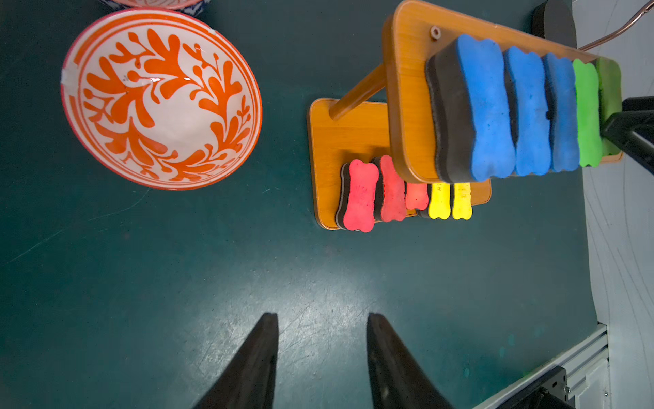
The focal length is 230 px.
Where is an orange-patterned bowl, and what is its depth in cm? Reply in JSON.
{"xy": [162, 98], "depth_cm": 18.7}
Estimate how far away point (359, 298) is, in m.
0.27
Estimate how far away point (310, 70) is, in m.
0.25
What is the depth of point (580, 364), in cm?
46.9
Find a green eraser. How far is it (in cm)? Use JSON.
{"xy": [587, 81], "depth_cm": 16.1}
